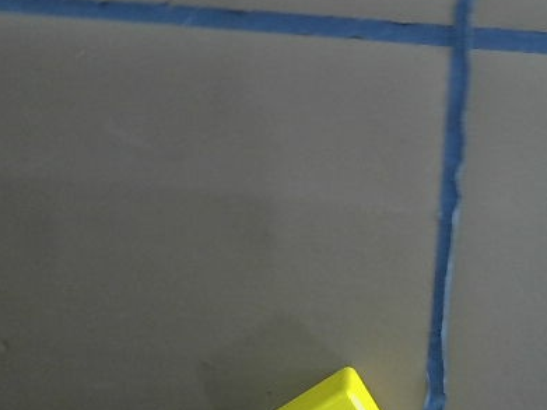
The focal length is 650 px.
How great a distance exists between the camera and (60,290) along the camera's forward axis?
12.31 inches

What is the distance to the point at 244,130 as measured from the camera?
12.05 inches

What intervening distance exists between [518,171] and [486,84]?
4.2cm

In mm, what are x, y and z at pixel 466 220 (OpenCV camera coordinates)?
(88, 7, 291)

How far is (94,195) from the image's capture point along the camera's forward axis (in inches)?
12.33

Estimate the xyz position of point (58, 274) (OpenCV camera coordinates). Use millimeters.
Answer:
(-100, 33, 313)

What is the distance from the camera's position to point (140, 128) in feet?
1.025

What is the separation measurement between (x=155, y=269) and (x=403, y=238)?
11.5 centimetres

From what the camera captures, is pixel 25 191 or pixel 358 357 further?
pixel 25 191

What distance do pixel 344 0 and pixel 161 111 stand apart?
0.327ft

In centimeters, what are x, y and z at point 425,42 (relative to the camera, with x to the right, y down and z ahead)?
(7.0, -7.5, 29.8)

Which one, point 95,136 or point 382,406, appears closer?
point 382,406

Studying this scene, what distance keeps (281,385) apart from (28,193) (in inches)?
5.85

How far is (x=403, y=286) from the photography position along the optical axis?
11.51 inches

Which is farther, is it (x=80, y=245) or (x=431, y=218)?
(x=80, y=245)

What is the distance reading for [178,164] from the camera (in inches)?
12.17

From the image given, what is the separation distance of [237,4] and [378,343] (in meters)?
0.170

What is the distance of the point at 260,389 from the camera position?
0.298 meters

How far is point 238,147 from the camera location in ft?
1.004

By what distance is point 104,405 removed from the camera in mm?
307
